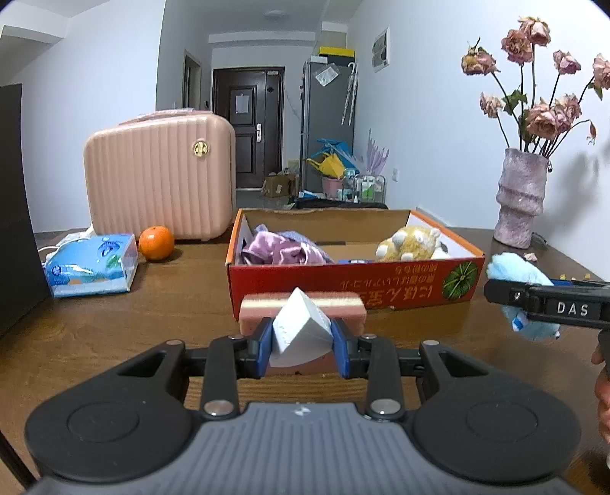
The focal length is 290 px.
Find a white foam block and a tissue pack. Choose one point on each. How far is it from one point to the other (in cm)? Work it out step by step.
White foam block: pixel (301, 329), depth ~ 12.4 cm
Tissue pack: pixel (96, 265), depth ~ 31.1 cm
Gap in the image plane ~ 28.0 cm
Depth gap = 31.1 - 12.4 = 18.7 cm
Straight-line distance = sqrt(gap in the image plane**2 + depth gap**2) = sqrt(28.0**2 + 18.7**2) = 33.7 cm
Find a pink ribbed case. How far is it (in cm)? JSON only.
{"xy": [147, 176], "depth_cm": 44.0}
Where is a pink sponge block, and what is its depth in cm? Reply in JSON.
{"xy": [337, 305], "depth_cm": 22.0}
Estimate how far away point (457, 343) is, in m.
0.273
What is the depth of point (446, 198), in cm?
125.1
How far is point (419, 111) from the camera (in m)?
1.416
